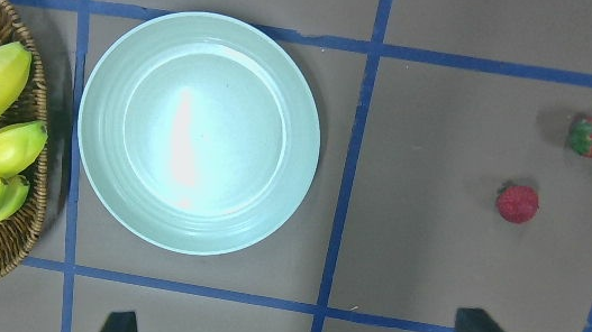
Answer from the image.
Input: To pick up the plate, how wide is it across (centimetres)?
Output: around 19.5 centimeters
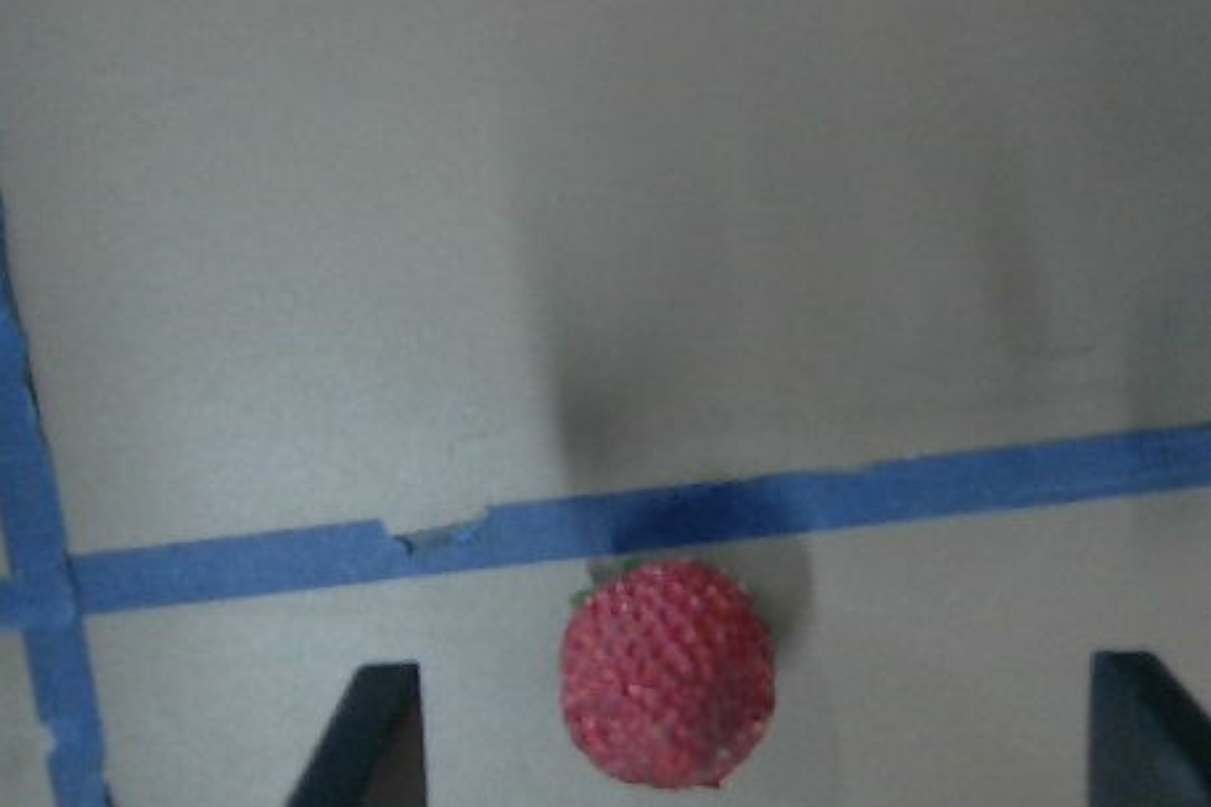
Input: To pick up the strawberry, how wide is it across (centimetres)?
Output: around 3.0 centimeters
